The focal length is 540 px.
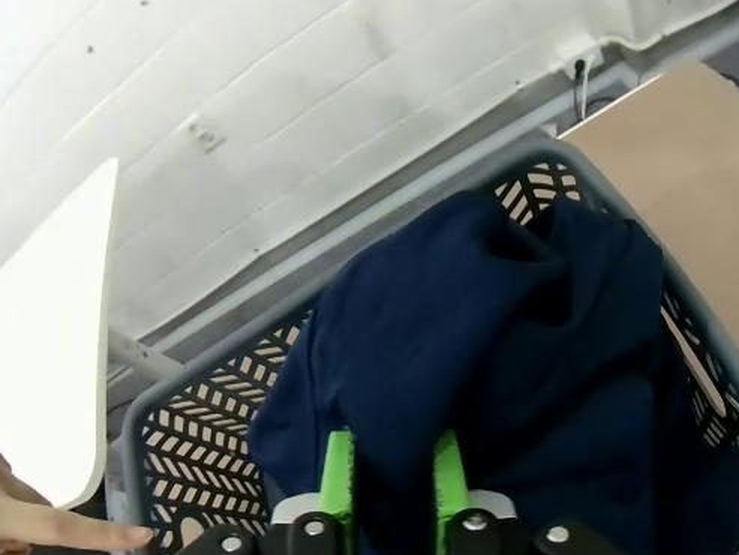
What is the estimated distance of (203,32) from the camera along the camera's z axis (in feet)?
3.82

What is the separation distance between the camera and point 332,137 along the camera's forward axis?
151.8 centimetres

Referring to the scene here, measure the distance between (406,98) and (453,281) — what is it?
143.7 centimetres

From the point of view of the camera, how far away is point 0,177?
127.6 cm

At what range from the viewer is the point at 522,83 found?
4.988 feet

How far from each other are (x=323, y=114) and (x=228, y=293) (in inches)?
30.16

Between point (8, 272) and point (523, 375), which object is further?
point (8, 272)

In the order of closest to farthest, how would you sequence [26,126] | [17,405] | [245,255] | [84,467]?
[84,467] < [17,405] < [26,126] < [245,255]

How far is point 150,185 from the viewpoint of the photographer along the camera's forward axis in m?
1.47

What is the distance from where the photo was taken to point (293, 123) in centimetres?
144.5

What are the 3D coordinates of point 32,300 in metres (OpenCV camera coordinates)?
(-0.554, 0.036, 0.775)

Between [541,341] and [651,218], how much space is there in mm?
249

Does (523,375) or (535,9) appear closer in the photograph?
(523,375)

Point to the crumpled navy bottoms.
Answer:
[522,317]

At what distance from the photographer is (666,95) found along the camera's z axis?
1.210 feet

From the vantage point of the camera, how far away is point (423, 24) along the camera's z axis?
130.3 centimetres

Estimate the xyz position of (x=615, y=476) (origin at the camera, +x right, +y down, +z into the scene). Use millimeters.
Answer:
(70, 56, 137)

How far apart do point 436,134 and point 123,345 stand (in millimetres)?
1154
